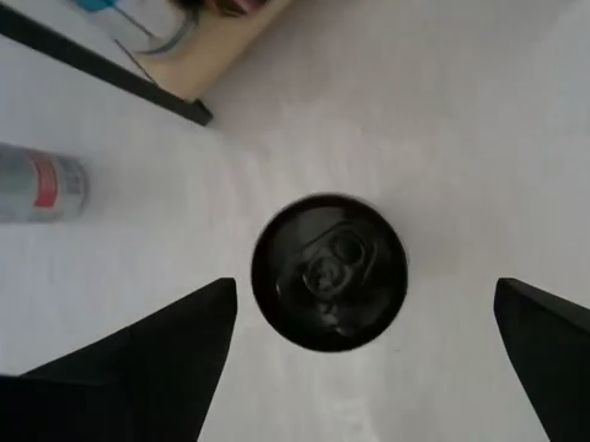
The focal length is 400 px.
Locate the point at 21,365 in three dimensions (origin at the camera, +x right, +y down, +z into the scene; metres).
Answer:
(-0.230, 0.122, 0.351)

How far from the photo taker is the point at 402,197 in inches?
10.95

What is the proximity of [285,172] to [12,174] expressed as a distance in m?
0.176

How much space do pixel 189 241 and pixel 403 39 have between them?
218mm

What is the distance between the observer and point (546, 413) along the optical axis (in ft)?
0.263

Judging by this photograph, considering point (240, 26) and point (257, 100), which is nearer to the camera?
point (240, 26)

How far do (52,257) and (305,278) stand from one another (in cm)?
29.4

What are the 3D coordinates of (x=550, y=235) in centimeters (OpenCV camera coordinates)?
(17.4, 1.0, 25.6)

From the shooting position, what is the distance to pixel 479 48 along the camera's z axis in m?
0.265

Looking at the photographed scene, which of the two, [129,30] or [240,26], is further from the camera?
[240,26]

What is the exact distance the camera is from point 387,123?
280 millimetres

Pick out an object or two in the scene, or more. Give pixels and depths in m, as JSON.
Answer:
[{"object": "black-topped can", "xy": [328, 271], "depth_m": 0.129}]

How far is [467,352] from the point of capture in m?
0.269

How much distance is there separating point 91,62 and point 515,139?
25.5cm

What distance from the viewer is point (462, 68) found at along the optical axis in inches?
10.56

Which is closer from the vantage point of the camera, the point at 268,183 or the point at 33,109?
the point at 268,183

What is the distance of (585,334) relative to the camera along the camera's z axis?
6.8 centimetres

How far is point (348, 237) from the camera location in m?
0.129
